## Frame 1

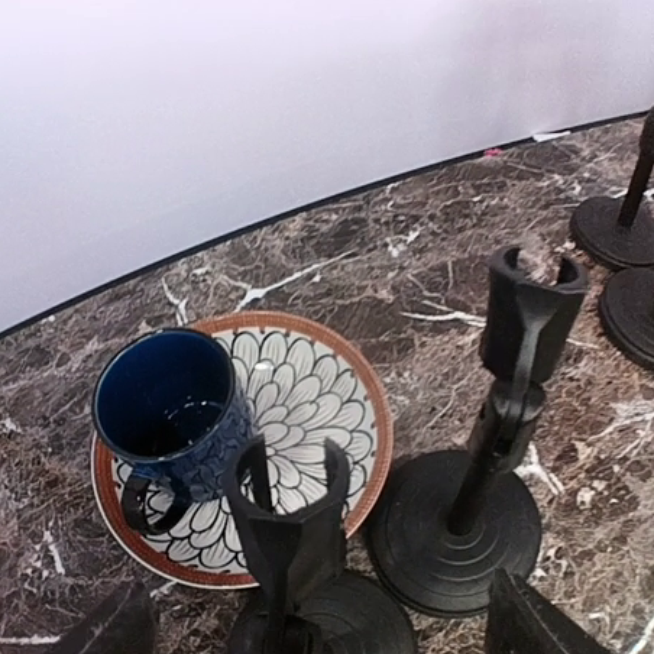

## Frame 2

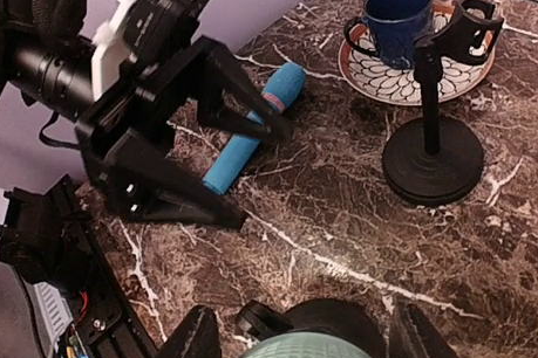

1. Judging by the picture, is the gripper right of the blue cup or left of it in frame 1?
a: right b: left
a: right
